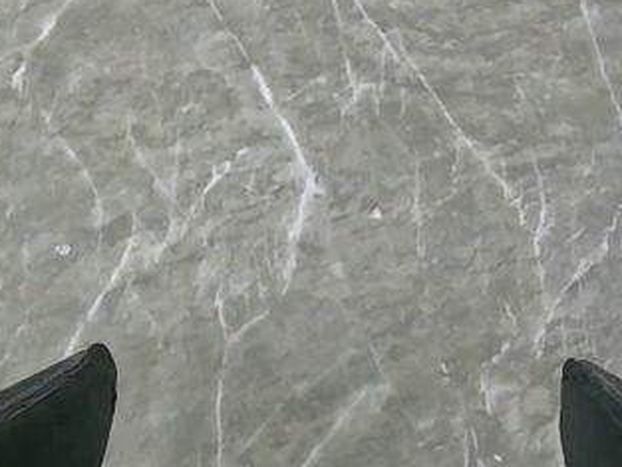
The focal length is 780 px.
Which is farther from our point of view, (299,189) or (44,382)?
(299,189)

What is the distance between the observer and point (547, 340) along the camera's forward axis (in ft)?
1.463

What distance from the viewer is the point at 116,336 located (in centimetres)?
40.3

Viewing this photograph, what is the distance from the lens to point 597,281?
474 mm

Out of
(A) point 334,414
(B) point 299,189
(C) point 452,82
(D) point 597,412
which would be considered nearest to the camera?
(D) point 597,412

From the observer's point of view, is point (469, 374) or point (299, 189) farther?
point (299, 189)

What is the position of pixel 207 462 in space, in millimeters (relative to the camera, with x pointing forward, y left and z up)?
(378, 50, -112)

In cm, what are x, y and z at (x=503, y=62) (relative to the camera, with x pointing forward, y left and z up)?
(55.4, -13.8, 12.1)

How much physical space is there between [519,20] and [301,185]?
0.770ft

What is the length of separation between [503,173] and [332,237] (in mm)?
129

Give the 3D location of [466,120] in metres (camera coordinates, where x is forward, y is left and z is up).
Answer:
(0.520, -0.104, 0.075)

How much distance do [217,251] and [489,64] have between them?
248 mm

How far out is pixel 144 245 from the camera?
432mm

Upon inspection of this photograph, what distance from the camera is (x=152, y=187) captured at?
0.451 meters

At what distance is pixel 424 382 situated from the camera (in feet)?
1.374

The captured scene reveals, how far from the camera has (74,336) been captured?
0.399 meters

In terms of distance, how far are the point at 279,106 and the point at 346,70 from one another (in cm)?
5.8

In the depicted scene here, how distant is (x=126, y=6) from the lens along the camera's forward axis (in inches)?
20.28

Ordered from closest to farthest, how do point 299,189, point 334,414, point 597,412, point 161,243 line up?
point 597,412 < point 334,414 < point 161,243 < point 299,189

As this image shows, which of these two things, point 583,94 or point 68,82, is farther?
point 583,94

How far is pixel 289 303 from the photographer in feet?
1.408

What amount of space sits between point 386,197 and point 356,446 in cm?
15.6

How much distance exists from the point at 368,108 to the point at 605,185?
6.59 inches
